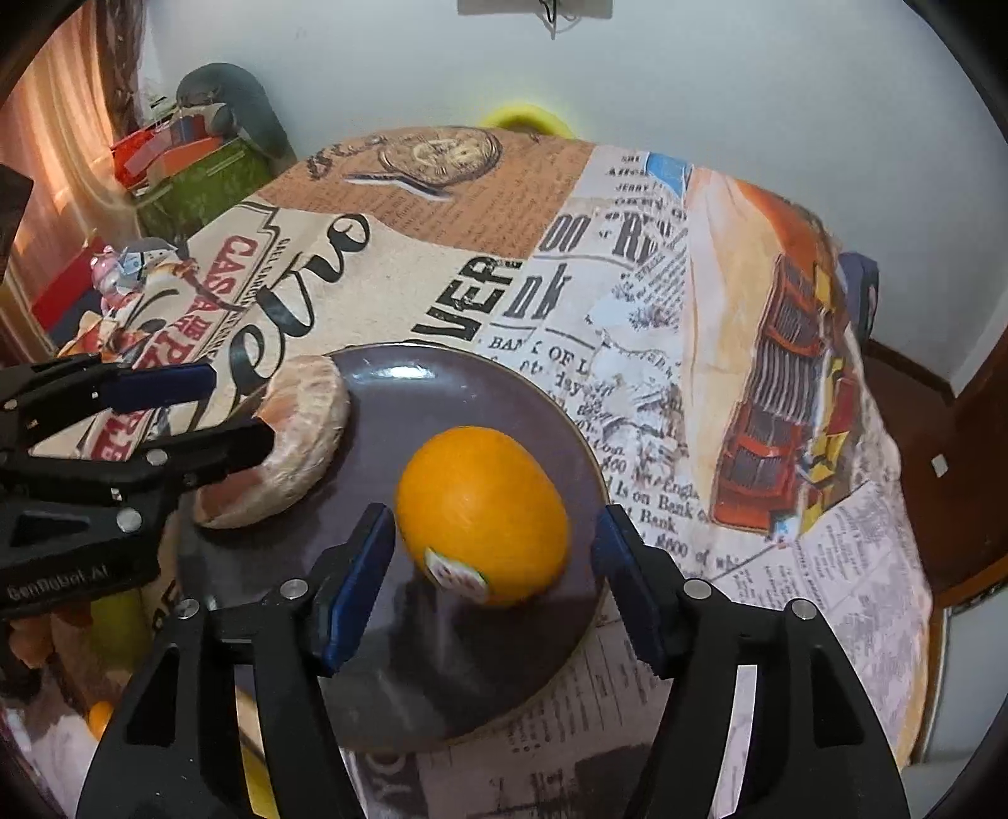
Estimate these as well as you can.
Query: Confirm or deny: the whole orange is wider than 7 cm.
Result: No
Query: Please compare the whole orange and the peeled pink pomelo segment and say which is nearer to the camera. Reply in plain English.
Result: It looks like the whole orange is nearer.
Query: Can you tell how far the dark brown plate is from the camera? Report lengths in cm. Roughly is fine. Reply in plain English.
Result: Looks like 11 cm.
